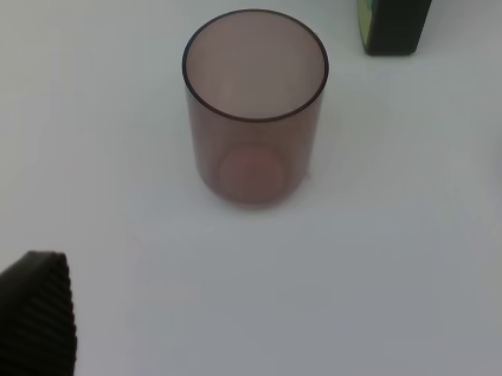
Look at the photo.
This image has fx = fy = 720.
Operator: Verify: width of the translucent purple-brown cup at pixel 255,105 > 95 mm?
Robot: no
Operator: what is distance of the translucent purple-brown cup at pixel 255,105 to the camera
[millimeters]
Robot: 413
